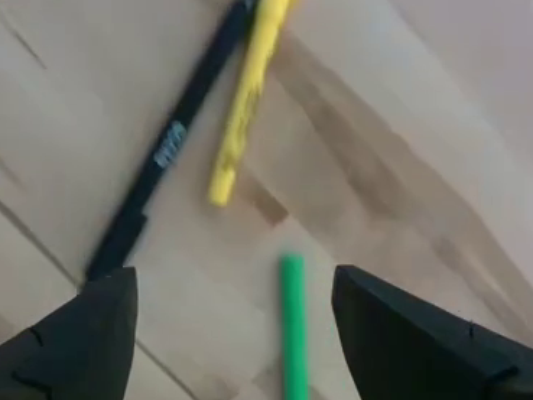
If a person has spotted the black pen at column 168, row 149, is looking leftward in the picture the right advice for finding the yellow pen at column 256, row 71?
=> No
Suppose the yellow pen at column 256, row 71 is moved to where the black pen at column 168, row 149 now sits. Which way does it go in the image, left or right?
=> Left
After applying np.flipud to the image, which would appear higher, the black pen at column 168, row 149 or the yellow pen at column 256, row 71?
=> The black pen
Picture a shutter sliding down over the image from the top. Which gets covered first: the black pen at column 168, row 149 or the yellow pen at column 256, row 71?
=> The yellow pen
